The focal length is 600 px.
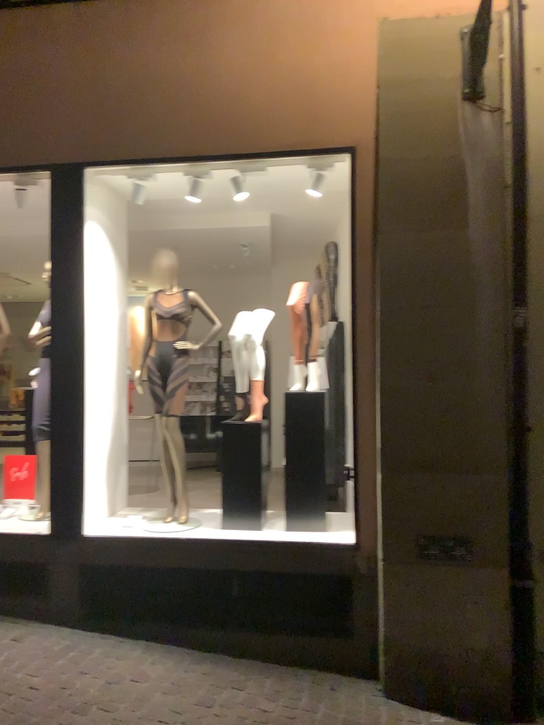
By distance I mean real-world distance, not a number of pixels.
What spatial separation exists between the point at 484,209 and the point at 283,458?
1.94 metres

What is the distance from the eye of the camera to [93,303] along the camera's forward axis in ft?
13.5

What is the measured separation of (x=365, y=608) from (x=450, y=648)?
501 mm

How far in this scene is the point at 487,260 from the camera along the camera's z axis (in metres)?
3.46

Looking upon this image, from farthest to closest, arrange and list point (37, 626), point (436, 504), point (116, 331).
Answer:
1. point (116, 331)
2. point (37, 626)
3. point (436, 504)

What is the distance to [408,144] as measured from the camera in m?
3.56

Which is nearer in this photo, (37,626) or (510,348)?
(510,348)

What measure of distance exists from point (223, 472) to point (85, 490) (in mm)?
912

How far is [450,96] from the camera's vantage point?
140 inches

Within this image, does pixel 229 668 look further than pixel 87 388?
No

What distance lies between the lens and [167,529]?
3.82 metres

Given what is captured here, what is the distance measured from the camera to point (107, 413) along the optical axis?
14.0 ft

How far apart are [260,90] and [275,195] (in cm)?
92

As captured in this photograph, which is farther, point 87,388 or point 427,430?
point 87,388

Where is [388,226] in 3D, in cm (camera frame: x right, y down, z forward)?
(69, -75, 355)

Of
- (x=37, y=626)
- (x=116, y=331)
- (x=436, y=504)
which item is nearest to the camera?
(x=436, y=504)

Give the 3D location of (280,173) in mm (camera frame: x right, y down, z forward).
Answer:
(62, -1173, 3879)

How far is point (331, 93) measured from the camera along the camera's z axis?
366 centimetres

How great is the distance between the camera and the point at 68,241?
3.90 meters

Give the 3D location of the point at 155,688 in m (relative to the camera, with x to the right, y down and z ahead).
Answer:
(-0.60, 1.75, 3.15)

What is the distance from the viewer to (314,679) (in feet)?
11.1

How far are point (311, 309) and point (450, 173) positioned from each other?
4.01 feet

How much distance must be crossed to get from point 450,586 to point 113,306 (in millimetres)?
2929
